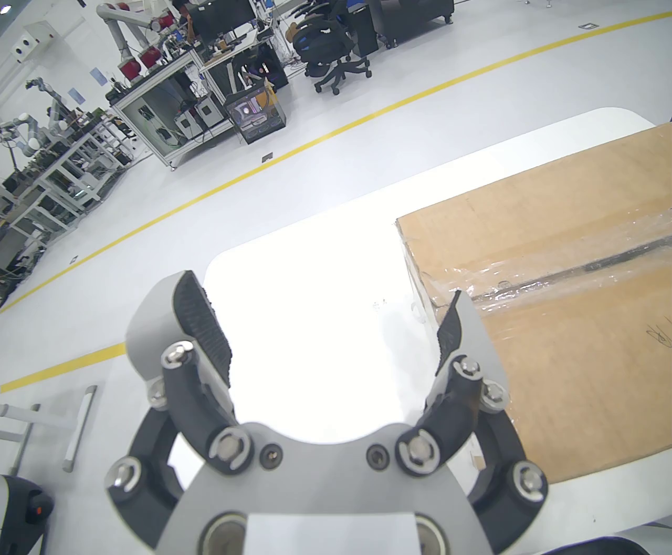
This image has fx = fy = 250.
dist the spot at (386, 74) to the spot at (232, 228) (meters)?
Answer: I get 2.060m.
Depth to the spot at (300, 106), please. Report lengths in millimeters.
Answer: Approximately 2580mm.
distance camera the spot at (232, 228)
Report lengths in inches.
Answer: 72.1in from the camera.
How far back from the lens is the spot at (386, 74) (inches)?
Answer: The spot at (386, 74) sits about 90.1in away.
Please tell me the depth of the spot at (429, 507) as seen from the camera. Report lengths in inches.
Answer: The camera is 2.0in from the spot at (429, 507).
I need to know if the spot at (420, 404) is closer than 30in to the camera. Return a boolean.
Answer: true
